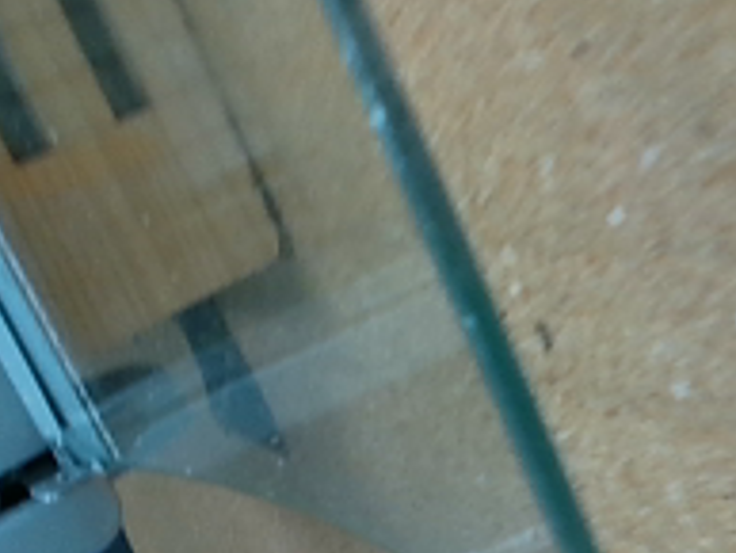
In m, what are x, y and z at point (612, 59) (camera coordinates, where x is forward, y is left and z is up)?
(0.159, -0.033, 0.030)

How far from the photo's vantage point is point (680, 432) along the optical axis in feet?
0.613

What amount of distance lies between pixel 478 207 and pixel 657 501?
0.060 metres

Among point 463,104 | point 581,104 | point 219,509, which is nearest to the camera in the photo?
point 581,104

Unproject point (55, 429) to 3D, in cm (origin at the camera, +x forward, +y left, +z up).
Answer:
(25.0, 6.7, -3.3)

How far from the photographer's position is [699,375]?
0.176m

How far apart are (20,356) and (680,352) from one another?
0.139m

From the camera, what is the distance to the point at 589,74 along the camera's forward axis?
0.165 meters

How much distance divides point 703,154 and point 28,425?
0.159 meters

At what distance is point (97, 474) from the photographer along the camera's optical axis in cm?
25.1

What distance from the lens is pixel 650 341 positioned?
182mm

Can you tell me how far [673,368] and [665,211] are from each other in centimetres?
2.9

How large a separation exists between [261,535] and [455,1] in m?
0.313

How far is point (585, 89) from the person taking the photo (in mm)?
167

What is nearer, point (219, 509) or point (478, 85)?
point (478, 85)

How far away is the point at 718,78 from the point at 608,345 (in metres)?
0.059

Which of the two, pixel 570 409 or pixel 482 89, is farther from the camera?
pixel 570 409

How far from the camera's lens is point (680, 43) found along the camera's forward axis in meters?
0.148

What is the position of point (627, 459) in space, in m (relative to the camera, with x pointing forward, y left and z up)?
(0.203, -0.046, -0.032)

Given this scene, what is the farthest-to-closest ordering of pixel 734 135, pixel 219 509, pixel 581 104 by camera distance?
pixel 219 509, pixel 581 104, pixel 734 135

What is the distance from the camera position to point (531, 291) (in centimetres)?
20.3

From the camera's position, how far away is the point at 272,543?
0.447m

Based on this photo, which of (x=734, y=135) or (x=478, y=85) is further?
(x=478, y=85)
